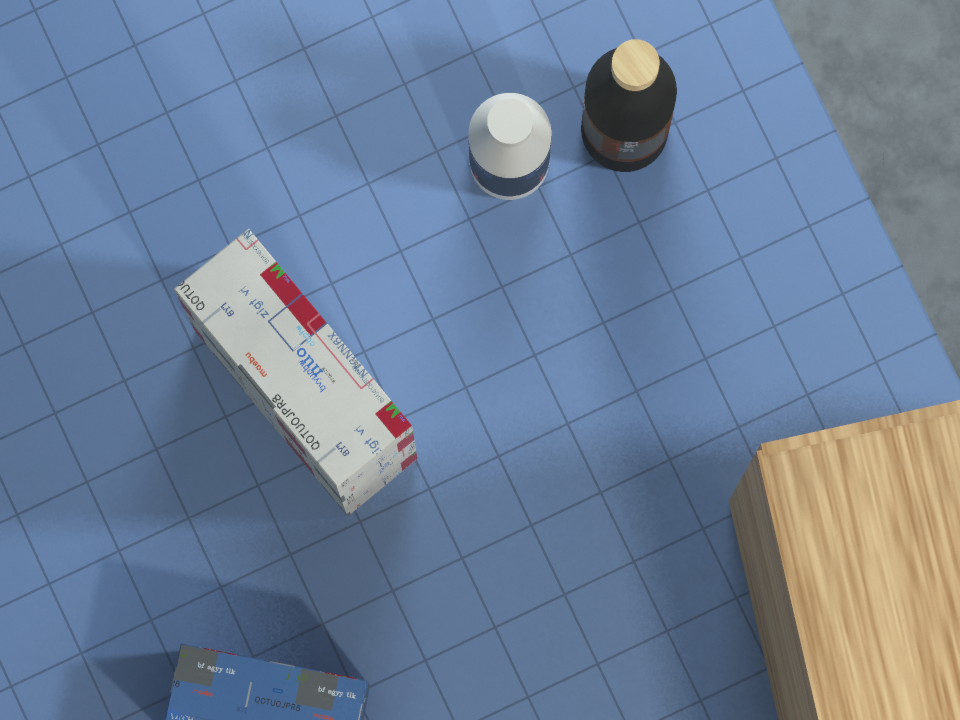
The box at column 298, row 372 has a depth from the camera of 274 cm.
The distance from the spot at column 766, row 649 to the box at column 298, row 372 is 38 cm.
The bottle at column 628, row 107 is at a depth of 279 cm.
The direct distance between the spot at column 467, row 683 and the bottle at column 628, row 107 works out to 41 cm.
